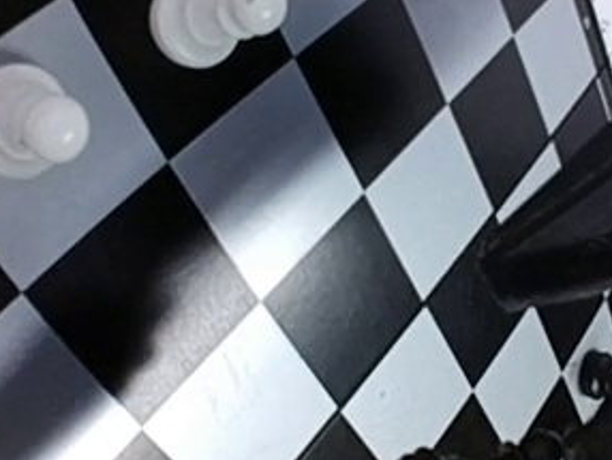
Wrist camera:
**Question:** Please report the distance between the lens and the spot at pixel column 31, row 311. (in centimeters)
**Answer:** Depth: 10.5cm.

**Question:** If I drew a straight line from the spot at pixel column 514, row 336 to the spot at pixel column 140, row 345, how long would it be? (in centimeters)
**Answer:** About 10.7cm, straight-line.

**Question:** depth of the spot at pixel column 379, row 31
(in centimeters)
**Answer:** Roughly 14.3cm.

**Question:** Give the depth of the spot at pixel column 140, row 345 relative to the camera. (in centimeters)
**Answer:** Maybe 11.8cm.

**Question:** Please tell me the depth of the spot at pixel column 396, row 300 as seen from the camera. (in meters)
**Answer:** About 0.155m.

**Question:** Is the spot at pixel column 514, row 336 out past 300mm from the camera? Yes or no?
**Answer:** No

